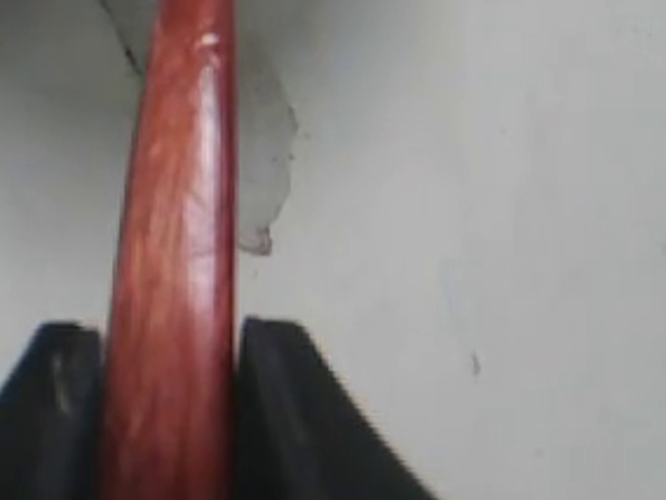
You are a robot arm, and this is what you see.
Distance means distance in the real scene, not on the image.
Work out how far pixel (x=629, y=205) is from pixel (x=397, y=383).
around 8.6 centimeters
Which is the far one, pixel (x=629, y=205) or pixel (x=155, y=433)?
pixel (x=629, y=205)
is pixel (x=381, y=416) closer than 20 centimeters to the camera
no
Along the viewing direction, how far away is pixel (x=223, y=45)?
around 11.8 centimeters
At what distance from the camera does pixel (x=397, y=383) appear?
around 29.5 centimeters
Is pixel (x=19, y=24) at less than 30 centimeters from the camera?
yes
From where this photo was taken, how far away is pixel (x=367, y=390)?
around 29.0 centimeters
